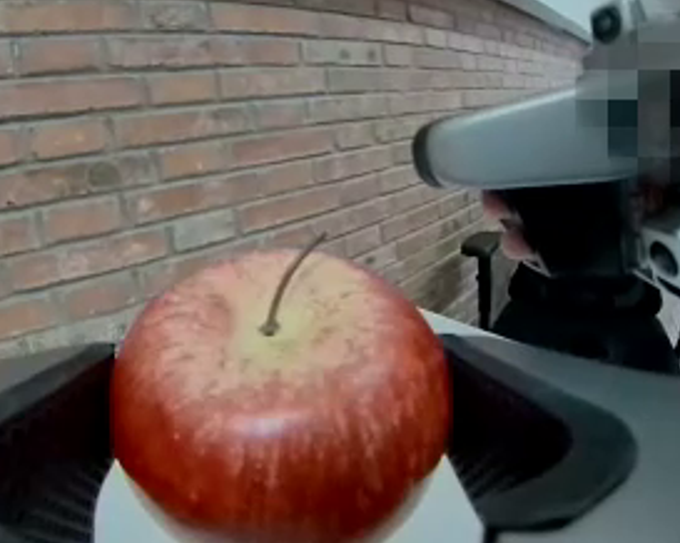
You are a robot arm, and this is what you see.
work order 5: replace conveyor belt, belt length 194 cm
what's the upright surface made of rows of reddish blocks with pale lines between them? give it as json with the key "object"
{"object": "brick wall"}

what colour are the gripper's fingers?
black

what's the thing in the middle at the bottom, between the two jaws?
an apple

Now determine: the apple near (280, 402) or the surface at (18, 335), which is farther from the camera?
surface at (18, 335)

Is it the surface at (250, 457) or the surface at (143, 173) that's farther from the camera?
surface at (143, 173)

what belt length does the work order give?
the work order gives a belt length of 194 cm.

